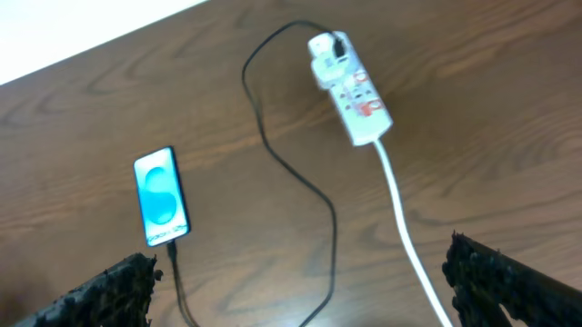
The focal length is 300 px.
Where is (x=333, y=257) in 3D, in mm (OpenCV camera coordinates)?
(65, 138, 427)

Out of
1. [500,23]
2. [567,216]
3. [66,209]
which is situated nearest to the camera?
[567,216]

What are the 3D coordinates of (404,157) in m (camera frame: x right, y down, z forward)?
(0.177, -0.007, 0.450)

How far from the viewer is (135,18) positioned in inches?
23.58

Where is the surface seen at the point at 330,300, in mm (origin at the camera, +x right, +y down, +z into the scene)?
(59, 194, 412)

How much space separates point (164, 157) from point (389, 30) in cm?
45.4

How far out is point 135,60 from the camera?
23.53 inches

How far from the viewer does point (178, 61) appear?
0.58m

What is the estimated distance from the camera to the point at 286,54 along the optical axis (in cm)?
53.9

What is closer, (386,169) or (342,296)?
(342,296)

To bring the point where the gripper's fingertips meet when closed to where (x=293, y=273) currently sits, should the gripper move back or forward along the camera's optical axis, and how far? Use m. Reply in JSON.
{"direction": "forward", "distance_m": 0.335}

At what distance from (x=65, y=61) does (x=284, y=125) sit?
514 mm

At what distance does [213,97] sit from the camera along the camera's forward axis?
1.772 ft

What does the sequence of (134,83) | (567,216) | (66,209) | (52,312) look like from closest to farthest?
(52,312) < (567,216) < (66,209) < (134,83)

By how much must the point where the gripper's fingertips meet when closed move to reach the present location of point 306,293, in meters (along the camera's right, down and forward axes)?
(0.026, 0.153, 0.325)

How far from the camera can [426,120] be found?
461mm

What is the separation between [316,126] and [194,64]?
0.28 m

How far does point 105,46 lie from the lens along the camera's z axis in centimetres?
62.3

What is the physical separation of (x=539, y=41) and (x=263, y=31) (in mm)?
464

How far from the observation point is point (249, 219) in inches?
18.25

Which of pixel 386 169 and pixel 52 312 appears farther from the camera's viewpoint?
pixel 386 169

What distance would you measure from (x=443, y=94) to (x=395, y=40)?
0.417 ft

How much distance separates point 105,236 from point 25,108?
0.36 m

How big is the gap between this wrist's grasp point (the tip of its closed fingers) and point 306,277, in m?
0.36

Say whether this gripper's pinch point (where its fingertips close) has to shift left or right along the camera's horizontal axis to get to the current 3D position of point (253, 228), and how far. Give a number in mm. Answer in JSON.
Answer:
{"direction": "left", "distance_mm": 54}

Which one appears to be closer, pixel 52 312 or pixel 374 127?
pixel 52 312

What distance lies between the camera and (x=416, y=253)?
40.9 cm
